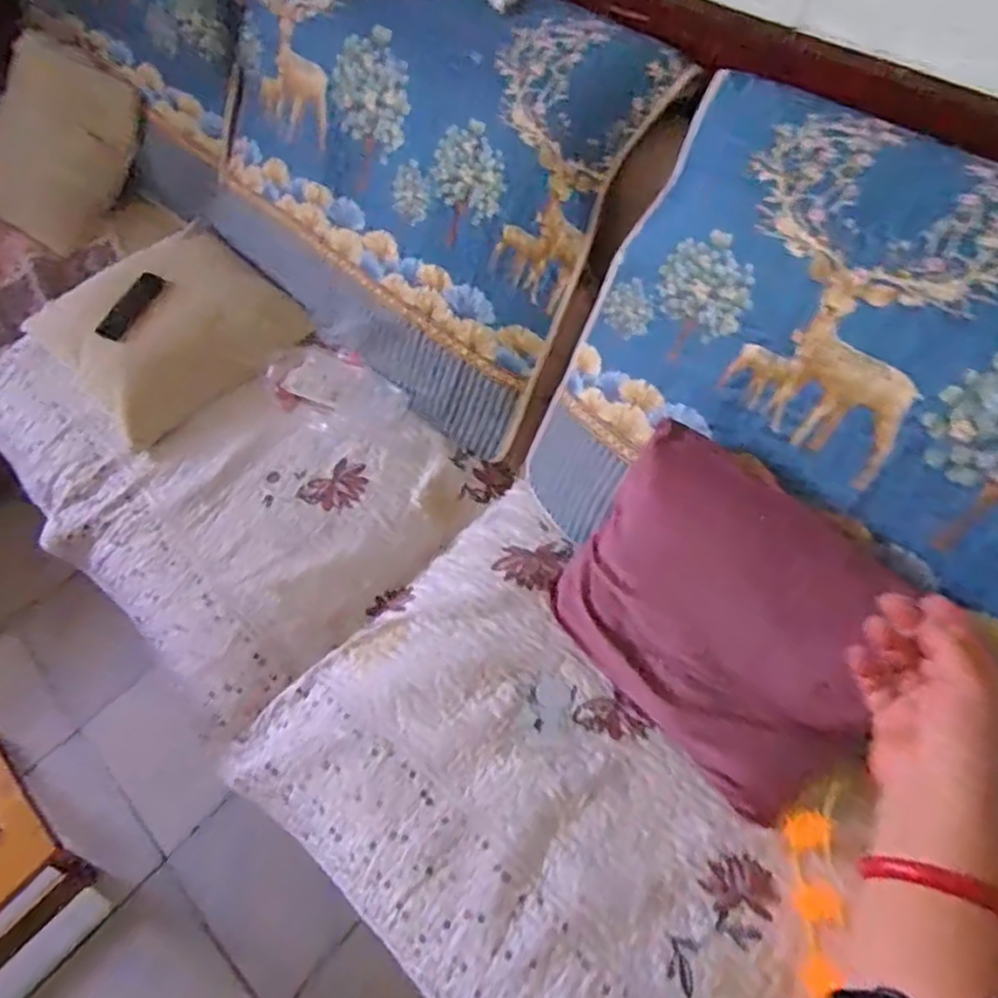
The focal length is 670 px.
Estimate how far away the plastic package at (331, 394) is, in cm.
118.6
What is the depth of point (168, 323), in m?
1.170
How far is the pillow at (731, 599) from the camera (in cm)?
84.3
